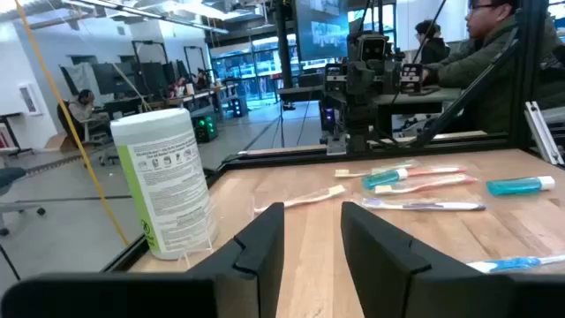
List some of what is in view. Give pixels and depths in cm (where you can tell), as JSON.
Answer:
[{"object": "white tub", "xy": [168, 180], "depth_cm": 38.9}, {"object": "table", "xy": [406, 233]}]

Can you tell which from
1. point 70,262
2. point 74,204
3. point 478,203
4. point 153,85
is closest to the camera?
point 478,203

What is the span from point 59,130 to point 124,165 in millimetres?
6239

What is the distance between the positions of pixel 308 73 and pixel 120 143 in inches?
43.35

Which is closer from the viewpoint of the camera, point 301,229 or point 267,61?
point 301,229

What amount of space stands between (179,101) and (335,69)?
446.3cm

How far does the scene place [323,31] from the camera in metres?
1.368

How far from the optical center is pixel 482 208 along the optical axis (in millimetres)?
438

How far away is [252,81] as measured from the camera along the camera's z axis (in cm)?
543.7

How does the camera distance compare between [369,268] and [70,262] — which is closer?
[369,268]

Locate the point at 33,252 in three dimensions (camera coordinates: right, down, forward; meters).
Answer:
(-1.971, 0.712, 2.223)

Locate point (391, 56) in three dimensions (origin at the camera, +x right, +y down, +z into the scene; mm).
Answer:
(212, -209, 565)

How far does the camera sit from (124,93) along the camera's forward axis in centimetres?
471.9

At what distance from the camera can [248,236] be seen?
76 mm

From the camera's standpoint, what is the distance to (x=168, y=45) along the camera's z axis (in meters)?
5.337

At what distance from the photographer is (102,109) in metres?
4.515

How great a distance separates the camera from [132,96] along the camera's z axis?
460.1cm

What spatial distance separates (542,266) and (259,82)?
213.91 inches
